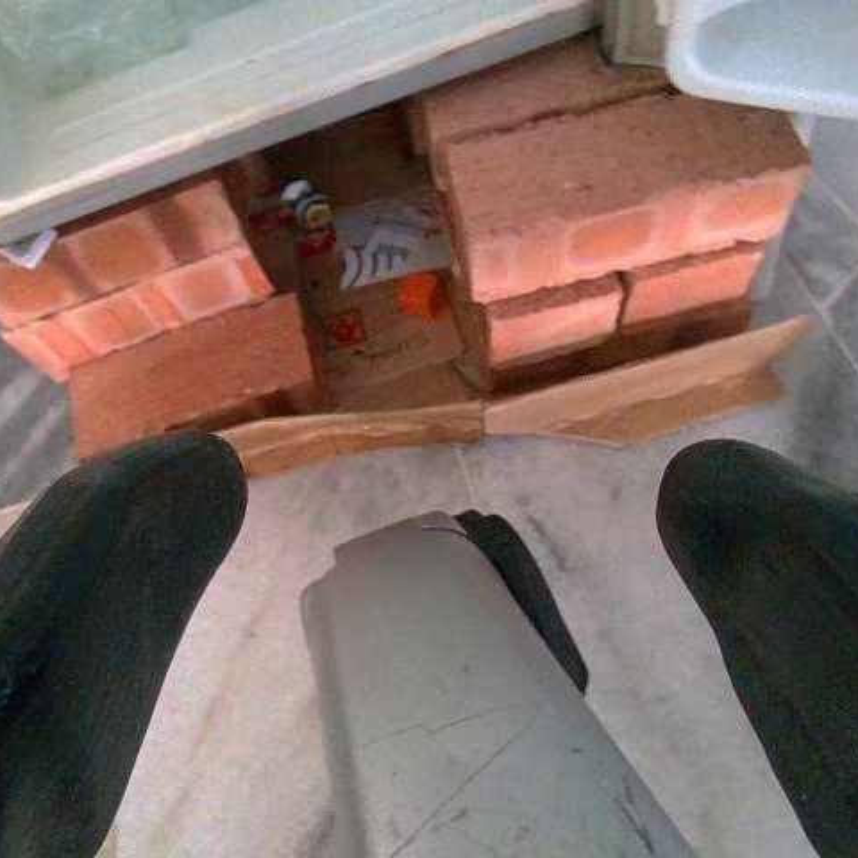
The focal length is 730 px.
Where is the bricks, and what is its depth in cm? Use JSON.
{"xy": [608, 199], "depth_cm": 41.7}
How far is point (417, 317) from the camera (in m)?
0.621
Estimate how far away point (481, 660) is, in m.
0.167
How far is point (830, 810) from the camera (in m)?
0.071
